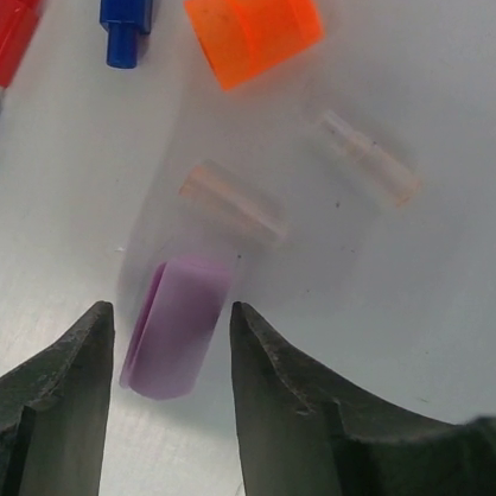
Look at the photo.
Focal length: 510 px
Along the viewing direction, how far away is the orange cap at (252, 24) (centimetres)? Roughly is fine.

Around 14 centimetres

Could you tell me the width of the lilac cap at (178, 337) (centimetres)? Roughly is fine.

Around 2 centimetres

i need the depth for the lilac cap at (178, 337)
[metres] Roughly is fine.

Around 0.15 metres

